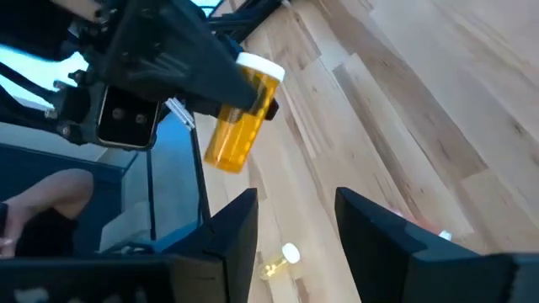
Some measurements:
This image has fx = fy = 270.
How far to go forward till I'm level with the white cap at pixel (x=290, y=252)?
Answer: In the pointing direction, the distance still to close between the jaws and the white cap at pixel (x=290, y=252) is 19.9 centimeters.
Distance and direction, both horizontal and vertical, from the gripper's aim to the yellow medicine bottle at pixel (x=237, y=142)?
Answer: Relative to where the gripper currently aims, the yellow medicine bottle at pixel (x=237, y=142) lies 3.3 centimeters left and 0.3 centimeters up.
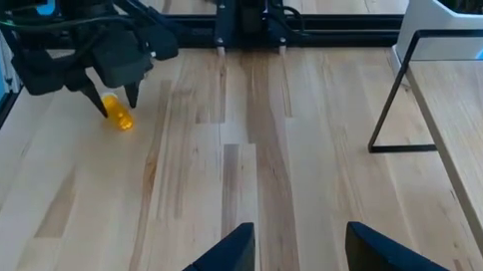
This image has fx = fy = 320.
How far to go forward till I'm level with the yellow bottle at pixel (x=121, y=118)?
Answer: In the pointing direction, the distance still to close between the jaws and the yellow bottle at pixel (x=121, y=118) is 35.8 centimeters.
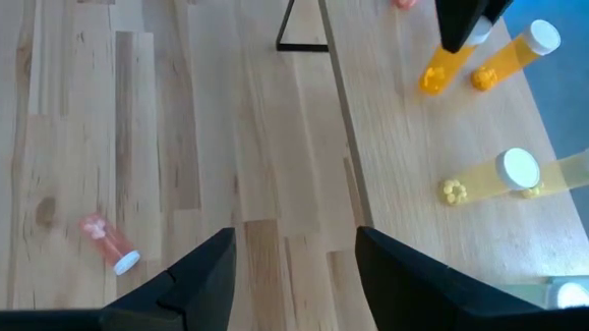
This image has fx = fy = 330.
How far to go forward till I'm level with the pink bottle at pixel (x=117, y=251)?
Answer: In the pointing direction, the distance still to close between the jaws and the pink bottle at pixel (x=117, y=251) is 18.9 centimeters.
